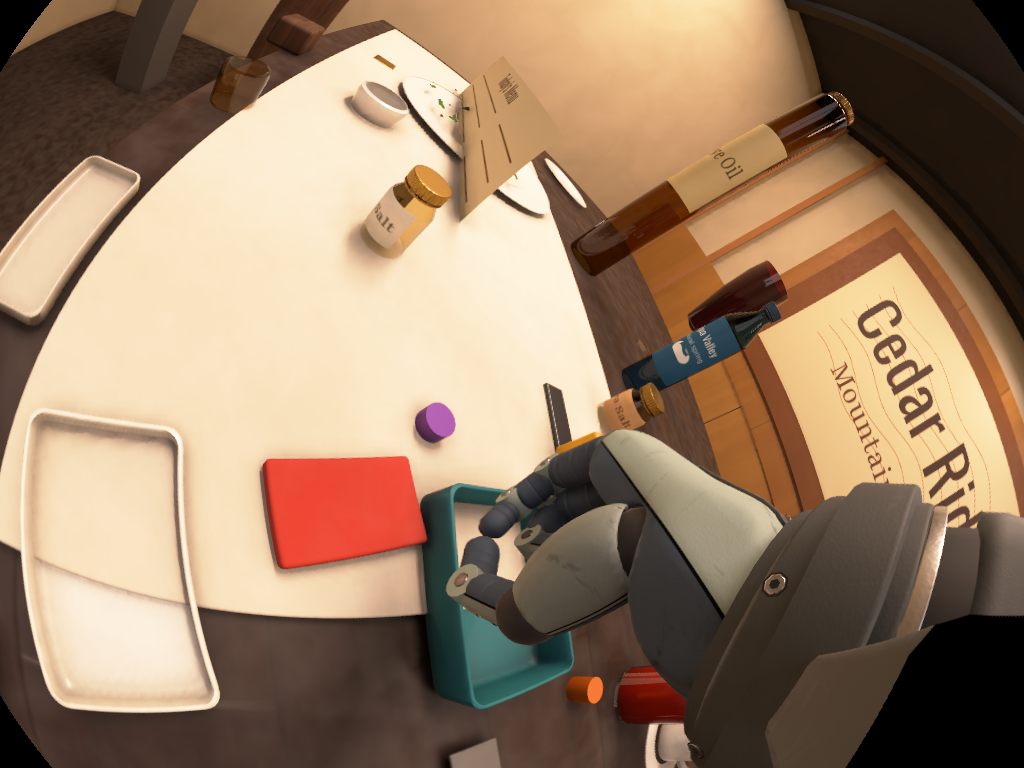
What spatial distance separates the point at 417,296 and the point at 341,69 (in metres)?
0.473

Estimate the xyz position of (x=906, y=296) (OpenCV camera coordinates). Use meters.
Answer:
(2.232, -0.495, 1.111)

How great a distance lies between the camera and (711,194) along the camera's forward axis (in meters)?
0.609

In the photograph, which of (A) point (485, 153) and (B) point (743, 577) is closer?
(B) point (743, 577)

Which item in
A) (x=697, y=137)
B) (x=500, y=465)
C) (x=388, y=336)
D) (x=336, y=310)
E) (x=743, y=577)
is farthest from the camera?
(x=697, y=137)

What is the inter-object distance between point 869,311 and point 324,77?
2474mm

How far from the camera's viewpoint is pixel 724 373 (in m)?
1.917

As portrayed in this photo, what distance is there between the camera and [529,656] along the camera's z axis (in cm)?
22.2

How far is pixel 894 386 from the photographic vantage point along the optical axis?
1121 mm

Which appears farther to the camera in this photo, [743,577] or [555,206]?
[555,206]

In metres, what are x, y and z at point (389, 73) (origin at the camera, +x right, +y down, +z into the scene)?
(-0.245, -0.620, 0.504)

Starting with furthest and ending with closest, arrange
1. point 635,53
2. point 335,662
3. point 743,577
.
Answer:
point 635,53 → point 335,662 → point 743,577

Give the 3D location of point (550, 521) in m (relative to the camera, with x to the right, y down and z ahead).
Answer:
(0.015, 0.054, 0.133)

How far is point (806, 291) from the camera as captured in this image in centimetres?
161.0

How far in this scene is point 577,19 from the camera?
1.297 meters

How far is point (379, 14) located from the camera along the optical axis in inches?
44.92

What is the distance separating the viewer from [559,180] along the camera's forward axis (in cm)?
110.8

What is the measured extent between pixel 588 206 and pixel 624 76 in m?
1.286

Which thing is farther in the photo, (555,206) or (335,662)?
(555,206)

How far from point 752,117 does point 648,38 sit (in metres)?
1.069

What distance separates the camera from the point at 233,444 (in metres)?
0.144

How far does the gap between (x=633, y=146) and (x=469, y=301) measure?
2543 millimetres

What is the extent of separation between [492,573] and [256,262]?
23.4 cm
